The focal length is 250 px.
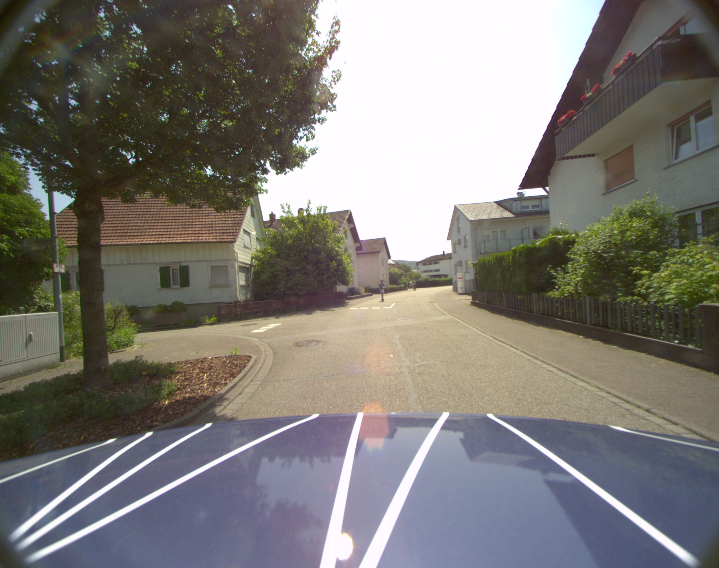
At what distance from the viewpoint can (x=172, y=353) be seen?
6.99 m

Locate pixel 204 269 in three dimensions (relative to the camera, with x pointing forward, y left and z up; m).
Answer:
(15.77, 9.77, 1.08)

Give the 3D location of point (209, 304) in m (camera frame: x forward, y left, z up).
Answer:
(15.74, 9.43, -1.10)

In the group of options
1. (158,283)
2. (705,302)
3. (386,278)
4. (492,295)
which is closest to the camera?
(705,302)

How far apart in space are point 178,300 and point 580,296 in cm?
1909

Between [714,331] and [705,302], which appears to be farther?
[705,302]

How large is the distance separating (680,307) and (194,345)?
36.7ft

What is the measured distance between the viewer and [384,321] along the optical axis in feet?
36.5

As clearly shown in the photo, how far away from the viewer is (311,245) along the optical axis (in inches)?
779

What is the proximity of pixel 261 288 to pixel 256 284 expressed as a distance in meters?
0.66

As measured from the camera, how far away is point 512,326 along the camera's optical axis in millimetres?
8693

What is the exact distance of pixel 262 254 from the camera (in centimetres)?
1936

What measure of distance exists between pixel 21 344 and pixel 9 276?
2.67m

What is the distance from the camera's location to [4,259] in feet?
18.5

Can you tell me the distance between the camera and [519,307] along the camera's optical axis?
29.8 feet

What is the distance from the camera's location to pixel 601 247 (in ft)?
20.3

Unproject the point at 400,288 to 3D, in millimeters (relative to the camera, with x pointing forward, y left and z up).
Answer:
(45730, -7214, -238)

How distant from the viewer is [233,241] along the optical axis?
50.7 feet

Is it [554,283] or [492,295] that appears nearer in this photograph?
[554,283]

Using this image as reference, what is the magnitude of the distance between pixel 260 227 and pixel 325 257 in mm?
8044

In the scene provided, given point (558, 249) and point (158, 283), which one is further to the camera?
point (158, 283)

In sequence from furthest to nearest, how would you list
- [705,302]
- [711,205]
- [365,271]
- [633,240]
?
1. [365,271]
2. [711,205]
3. [633,240]
4. [705,302]

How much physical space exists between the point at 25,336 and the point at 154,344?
4.00 m
